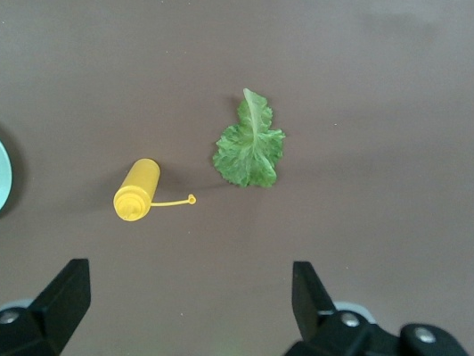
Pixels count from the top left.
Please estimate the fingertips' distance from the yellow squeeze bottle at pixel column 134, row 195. About 28.2 centimetres.
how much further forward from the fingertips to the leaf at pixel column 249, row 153 40.8 centimetres in the pointing direction.
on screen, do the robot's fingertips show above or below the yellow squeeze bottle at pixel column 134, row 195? The robot's fingertips appear below the yellow squeeze bottle at pixel column 134, row 195 in the photo.
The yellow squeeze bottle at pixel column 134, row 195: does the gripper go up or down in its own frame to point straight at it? The gripper should go down.
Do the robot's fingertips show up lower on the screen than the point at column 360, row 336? Nope.
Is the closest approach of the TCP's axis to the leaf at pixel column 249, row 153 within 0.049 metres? nope
